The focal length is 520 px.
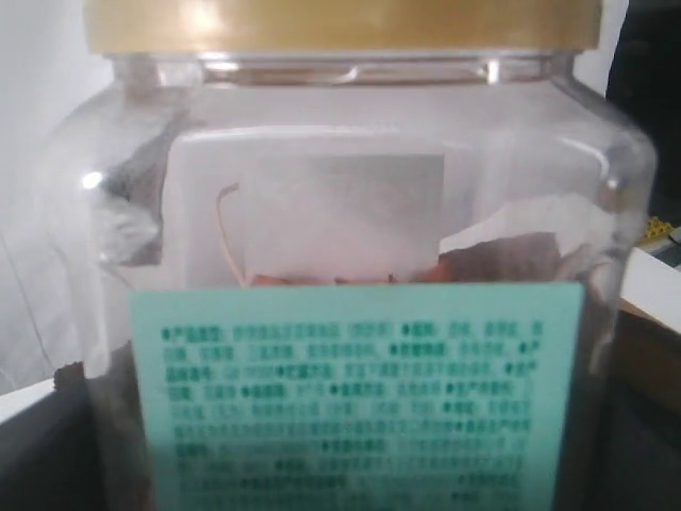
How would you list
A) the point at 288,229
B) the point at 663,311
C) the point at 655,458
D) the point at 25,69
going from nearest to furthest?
the point at 655,458 → the point at 288,229 → the point at 25,69 → the point at 663,311

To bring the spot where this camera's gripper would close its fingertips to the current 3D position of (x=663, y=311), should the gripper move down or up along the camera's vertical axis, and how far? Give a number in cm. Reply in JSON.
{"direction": "down", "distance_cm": 5.9}

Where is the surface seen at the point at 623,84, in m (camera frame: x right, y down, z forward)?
(1.171, -0.607, 2.182)

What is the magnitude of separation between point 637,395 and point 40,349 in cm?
63.7

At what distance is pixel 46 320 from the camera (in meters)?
0.57

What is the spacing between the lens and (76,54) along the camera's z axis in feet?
1.50

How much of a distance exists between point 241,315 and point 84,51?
44.4 cm

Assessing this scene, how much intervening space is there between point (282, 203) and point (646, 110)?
2.44 m

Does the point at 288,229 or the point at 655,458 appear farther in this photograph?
the point at 288,229

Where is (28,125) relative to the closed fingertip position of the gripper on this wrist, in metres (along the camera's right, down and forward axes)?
(-0.278, -0.127, 0.350)

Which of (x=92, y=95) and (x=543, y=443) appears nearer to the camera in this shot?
(x=543, y=443)

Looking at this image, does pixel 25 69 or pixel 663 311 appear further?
pixel 663 311

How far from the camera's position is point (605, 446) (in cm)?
9.1

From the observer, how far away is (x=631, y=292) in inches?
25.01

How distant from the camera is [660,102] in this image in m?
2.08

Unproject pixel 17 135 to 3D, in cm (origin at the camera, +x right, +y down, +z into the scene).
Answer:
(-28.7, -8.5, 47.1)

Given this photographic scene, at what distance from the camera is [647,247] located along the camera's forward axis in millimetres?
1821

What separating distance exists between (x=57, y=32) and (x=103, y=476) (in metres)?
0.45

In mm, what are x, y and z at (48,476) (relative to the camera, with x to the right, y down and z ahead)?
(-42, 36, 77)

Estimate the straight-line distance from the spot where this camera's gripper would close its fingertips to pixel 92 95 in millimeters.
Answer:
452

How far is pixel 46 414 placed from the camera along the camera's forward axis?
0.08 m

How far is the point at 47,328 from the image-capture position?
57.9cm

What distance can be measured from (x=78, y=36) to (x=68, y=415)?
17.93 inches

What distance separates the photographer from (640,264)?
0.69 metres

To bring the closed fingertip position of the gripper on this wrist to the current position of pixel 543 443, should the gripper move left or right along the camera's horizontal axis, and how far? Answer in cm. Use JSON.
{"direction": "right", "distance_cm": 4.1}

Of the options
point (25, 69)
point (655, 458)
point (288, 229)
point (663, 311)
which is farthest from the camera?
point (663, 311)
